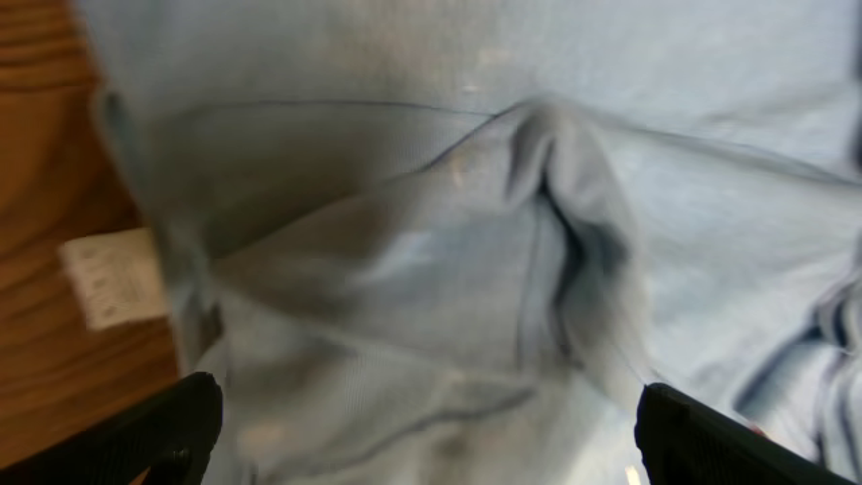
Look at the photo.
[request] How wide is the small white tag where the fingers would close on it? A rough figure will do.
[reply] About 24 mm.
